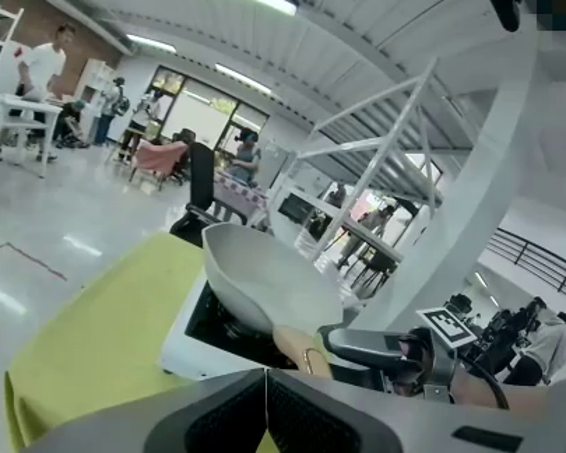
The camera is separated from the point at (256,111) by 4.68 m.
The depth of the point at (443,158) exceeds that of the point at (253,108) by 0.72 m.
The camera is separated from the point at (158,155) by 3.00 m.
Relative to the camera, the point at (133,202) sits at a depth of 2.37 m.
Measured point to point, the point at (236,172) and the point at (133,202) are 1.42 m apart.
